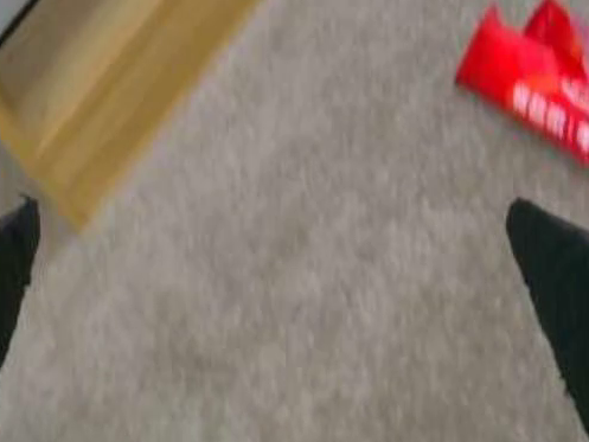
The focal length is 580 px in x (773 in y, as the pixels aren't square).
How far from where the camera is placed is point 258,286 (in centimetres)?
48.3

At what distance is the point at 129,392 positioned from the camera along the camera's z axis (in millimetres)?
495

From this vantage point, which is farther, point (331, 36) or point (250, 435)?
point (331, 36)

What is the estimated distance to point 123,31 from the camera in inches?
25.27

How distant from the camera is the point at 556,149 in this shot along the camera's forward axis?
41.6 centimetres

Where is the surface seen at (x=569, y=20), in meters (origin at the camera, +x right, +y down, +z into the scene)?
(0.199, -0.110, 0.442)

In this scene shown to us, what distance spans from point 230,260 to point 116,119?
22.9 centimetres

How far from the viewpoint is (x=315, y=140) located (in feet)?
1.74

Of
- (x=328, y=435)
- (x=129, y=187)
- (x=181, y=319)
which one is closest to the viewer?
(x=328, y=435)

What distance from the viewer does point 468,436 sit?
0.35 m

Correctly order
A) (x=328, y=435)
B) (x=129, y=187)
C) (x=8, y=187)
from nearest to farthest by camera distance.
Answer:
(x=328, y=435) → (x=129, y=187) → (x=8, y=187)

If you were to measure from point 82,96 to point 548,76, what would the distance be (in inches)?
17.95

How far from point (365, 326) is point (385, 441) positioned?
6.8 centimetres

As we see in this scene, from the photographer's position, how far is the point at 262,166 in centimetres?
55.2

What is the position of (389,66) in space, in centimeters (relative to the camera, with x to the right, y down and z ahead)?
(8.3, -10.4, 52.9)

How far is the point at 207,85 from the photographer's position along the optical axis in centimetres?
67.0

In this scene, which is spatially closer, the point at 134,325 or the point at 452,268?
the point at 452,268

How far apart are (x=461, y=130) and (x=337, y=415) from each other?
0.630 feet

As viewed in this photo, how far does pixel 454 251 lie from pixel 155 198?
13.16 inches

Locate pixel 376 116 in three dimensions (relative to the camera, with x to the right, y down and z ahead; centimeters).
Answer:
(6.9, -6.8, 50.8)

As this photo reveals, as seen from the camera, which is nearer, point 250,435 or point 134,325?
point 250,435

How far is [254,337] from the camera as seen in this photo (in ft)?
1.50

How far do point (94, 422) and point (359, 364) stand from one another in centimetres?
25.2
